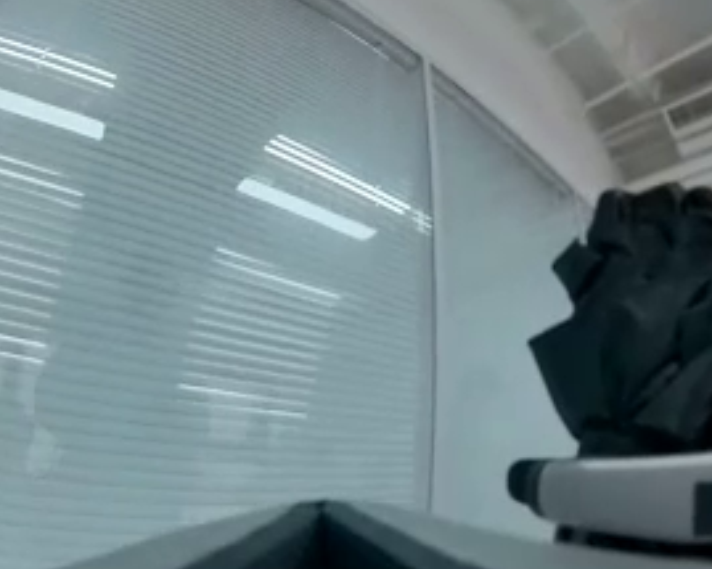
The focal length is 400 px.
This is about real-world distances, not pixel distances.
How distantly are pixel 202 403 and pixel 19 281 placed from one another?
0.370 m

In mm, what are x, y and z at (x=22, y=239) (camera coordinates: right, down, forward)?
(-532, -82, 510)

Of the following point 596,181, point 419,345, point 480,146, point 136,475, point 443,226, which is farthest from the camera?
point 596,181

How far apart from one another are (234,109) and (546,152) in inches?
71.81

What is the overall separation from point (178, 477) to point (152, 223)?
457 mm

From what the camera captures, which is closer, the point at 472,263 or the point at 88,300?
the point at 88,300

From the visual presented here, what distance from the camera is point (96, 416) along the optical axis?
522mm

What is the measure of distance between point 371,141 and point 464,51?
1127 millimetres

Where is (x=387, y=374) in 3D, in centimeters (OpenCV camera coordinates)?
(7.9, 21.6, 95.3)

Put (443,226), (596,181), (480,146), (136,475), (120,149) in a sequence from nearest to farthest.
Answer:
(136,475), (120,149), (443,226), (480,146), (596,181)

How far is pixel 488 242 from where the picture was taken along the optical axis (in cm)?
144.8

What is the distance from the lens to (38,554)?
400 mm

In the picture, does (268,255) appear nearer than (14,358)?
No

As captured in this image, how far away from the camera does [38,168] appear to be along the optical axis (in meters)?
0.549

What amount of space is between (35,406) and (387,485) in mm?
744

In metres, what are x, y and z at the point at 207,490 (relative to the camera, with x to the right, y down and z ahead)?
(-0.249, 0.359, 0.605)

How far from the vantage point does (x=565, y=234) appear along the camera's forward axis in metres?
2.020

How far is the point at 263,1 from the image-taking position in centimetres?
103.2

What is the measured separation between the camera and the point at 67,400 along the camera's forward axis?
0.499 metres

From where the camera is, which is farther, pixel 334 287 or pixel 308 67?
pixel 308 67

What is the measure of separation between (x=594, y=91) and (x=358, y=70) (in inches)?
108.45

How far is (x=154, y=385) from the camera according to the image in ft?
1.962

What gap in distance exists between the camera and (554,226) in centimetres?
193.5
